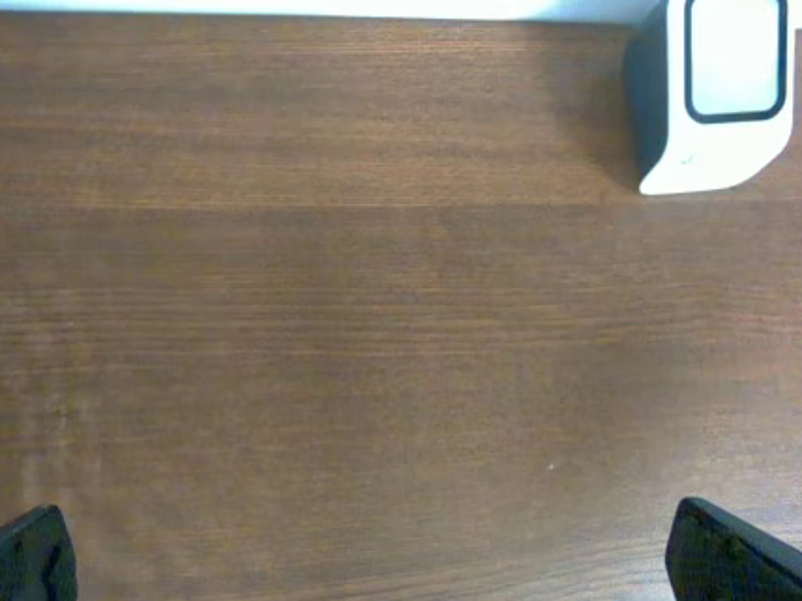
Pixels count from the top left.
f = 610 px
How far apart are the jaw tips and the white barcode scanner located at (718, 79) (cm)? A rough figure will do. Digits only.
42
